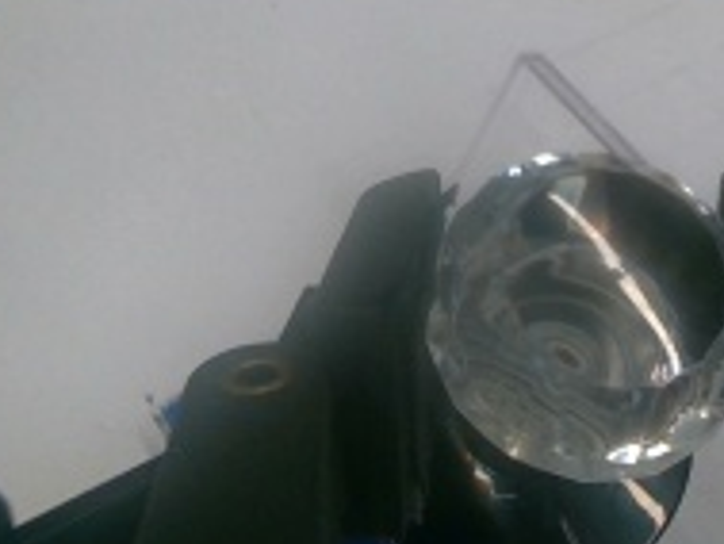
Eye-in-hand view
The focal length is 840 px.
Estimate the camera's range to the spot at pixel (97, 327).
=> 10.8 inches
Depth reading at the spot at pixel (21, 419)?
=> 10.2 inches
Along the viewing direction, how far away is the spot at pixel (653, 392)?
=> 3.2 inches
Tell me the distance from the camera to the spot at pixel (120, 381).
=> 10.4 inches
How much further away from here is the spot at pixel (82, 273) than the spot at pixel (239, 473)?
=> 8.6 inches
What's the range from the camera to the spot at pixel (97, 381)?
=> 10.4 inches
